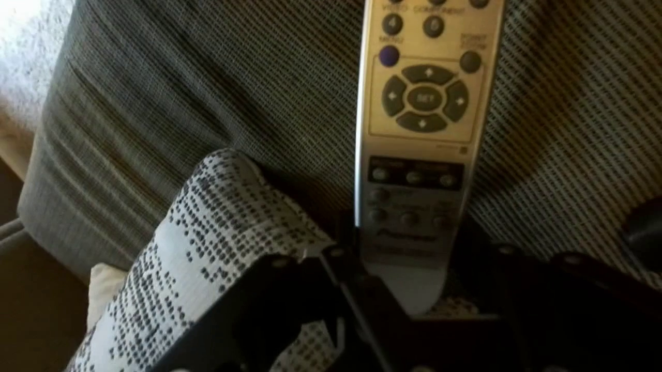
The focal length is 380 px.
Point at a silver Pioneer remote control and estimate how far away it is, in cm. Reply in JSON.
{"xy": [431, 37], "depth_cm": 10.9}
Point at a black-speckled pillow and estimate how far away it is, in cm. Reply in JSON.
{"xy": [233, 221], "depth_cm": 33.1}
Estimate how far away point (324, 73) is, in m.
0.314
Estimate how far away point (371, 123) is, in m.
0.123
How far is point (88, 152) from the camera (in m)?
0.489
